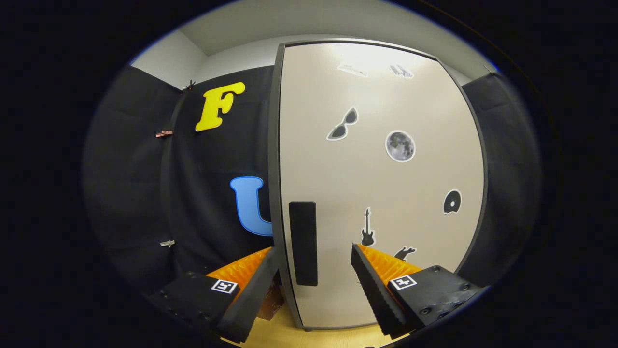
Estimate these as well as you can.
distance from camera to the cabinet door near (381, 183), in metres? The camera is 0.179 m from the cabinet door near (381, 183).
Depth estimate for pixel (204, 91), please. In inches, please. It's about 23.5 in away.
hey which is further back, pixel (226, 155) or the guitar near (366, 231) Pixel (226, 155) is farther.
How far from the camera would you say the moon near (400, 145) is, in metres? Around 0.175 m.
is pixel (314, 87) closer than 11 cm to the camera No
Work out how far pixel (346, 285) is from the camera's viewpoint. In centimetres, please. Around 18.6 cm.
